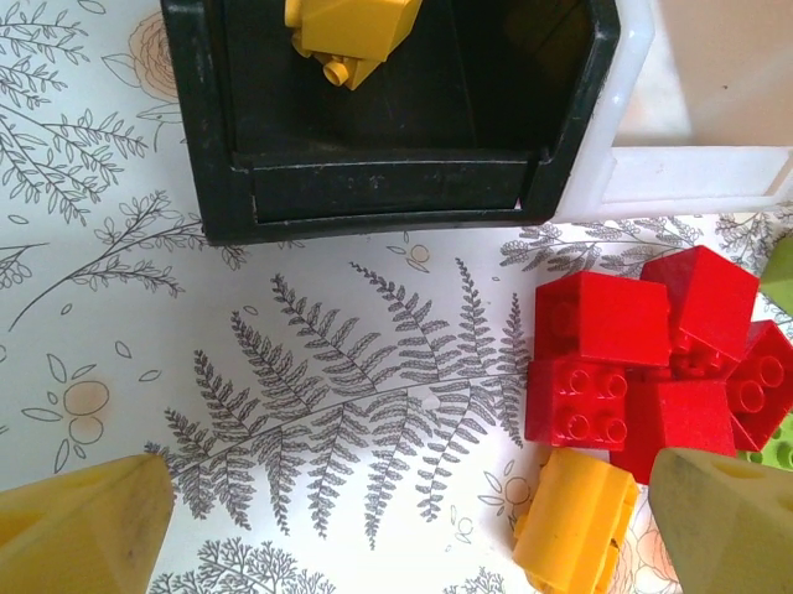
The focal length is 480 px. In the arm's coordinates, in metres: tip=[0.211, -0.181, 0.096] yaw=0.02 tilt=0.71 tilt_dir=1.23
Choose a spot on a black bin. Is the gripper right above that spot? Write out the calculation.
Black bin: pixel (372, 186)
Where the gripper would land: (340, 441)
Offset right in the picture ≈ 0.002 m
Offset up in the picture ≈ 0.079 m
Picture right, in the arm's axes = (cos(yaw), sin(yaw)) = (cos(0.02), sin(0.02)) = (1.000, 0.020)
Picture up, in the arm's axes = (-sin(yaw), cos(yaw)) = (-0.020, 1.000)
Move = offset right * picture right + offset up * picture up = 0.002 * (1.000, 0.020) + 0.079 * (-0.020, 1.000) = (0.000, 0.079) m
New position = tip + move = (0.211, -0.181) + (0.000, 0.079) = (0.211, -0.102) m
Distance to move = sqrt(0.000^2 + 0.079^2) = 0.079 m
Lined up (within 0.02 m)? 0.079 >= 0.02, so no
